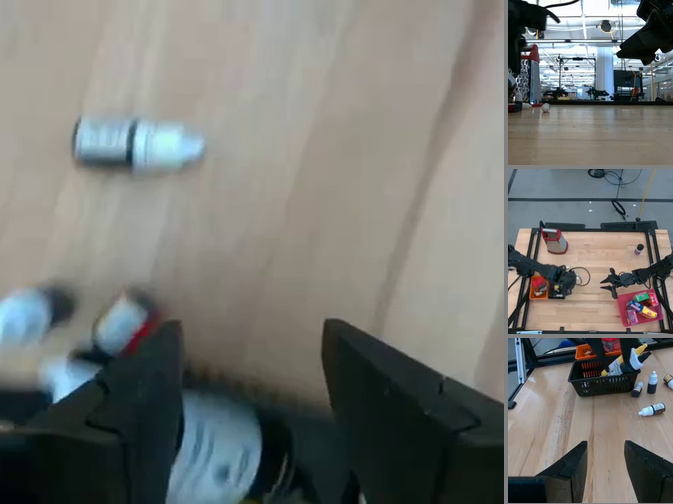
<question>Distance of the white bottle located at (219, 441) from the lens?
A. 30.4cm
B. 14.2cm</question>
<answer>B</answer>
<question>how far sideways is the white bottle located at (219, 441) from the tool tip
Use centimeters.</question>
<answer>Left by 0.7cm</answer>
